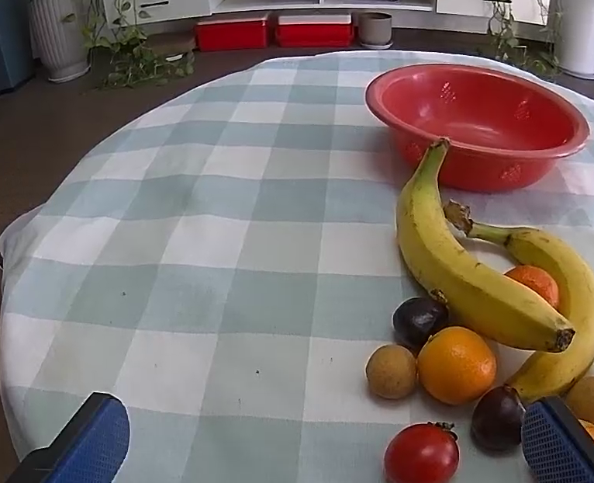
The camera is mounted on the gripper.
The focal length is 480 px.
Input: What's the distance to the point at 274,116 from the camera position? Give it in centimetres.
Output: 48.9 cm.
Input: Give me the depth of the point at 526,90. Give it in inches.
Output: 16.5 in.
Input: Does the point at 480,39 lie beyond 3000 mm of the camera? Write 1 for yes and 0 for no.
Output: 0
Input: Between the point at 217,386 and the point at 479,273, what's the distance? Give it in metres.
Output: 0.152 m.
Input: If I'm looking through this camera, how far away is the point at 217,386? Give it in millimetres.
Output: 246 mm.
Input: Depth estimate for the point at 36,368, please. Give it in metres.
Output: 0.254 m.
